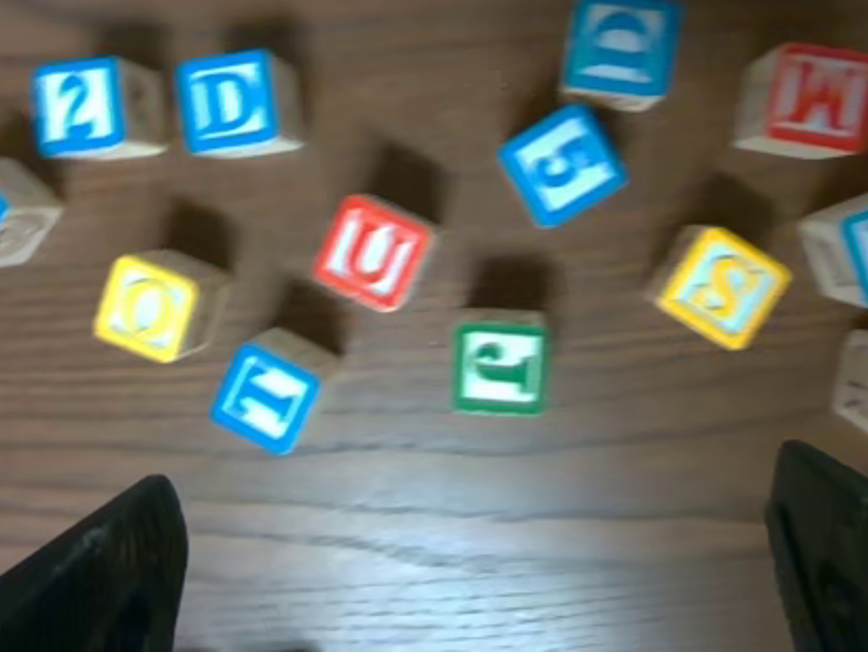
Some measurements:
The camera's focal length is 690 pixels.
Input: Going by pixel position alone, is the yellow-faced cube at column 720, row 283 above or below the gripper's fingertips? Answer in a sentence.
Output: The yellow-faced cube at column 720, row 283 appears above the gripper's fingertips in the shot.
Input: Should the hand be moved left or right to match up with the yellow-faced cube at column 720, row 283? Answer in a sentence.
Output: To line up with the yellow-faced cube at column 720, row 283, the gripper must shift right.
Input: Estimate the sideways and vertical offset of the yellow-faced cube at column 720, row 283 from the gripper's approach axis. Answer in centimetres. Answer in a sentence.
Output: The sideways and vertical offset from the gripper's axis to the yellow-faced cube at column 720, row 283 is 8.2 centimetres right and 2.3 centimetres down.
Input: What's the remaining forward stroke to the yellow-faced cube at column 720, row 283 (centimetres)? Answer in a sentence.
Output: The forward distance from the fingertips along the gripper's axis to the yellow-faced cube at column 720, row 283 is 12.3 centimetres.
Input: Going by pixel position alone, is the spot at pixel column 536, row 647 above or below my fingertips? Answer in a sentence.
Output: In the frame, the spot at pixel column 536, row 647 is below the fingertips.
